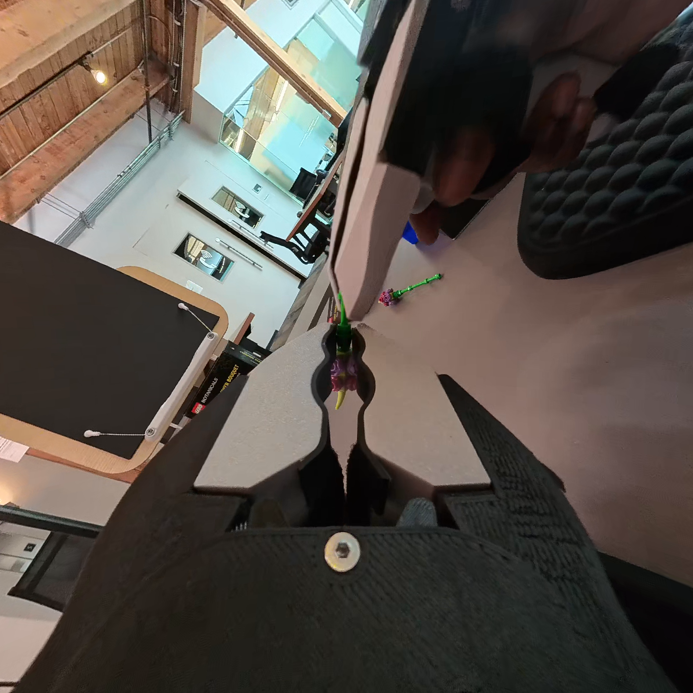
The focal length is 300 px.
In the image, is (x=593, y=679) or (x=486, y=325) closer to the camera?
(x=593, y=679)

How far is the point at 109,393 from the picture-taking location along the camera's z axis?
495 mm

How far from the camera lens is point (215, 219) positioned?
16.205 feet

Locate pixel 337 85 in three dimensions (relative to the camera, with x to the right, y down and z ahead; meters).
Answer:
(-0.125, -4.395, 5.021)

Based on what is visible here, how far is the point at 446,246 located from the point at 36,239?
723 millimetres

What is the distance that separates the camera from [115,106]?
155.82 inches

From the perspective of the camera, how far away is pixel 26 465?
3288 millimetres

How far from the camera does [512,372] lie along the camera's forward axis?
179 mm

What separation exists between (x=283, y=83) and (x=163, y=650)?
264.28 inches

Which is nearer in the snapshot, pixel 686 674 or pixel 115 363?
pixel 686 674

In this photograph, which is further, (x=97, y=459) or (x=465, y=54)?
(x=97, y=459)

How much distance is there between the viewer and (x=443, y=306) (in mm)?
274

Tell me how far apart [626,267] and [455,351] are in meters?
0.11

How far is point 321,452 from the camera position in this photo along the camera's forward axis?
7.1 cm

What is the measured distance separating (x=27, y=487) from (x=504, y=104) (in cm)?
500.9

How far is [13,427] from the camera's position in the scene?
17.59 inches

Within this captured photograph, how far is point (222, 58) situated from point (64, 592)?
686.4 centimetres

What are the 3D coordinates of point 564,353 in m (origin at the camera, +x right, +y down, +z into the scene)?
(0.118, 0.004, 0.159)

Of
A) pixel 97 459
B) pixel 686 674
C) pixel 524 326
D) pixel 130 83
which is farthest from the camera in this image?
pixel 130 83

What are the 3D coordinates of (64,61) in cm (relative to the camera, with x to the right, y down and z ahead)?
(-293.9, -298.7, 313.3)

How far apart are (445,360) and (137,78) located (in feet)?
20.20

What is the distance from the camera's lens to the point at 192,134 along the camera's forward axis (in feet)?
16.45

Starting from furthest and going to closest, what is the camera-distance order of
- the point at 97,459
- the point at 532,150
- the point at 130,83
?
the point at 130,83, the point at 97,459, the point at 532,150
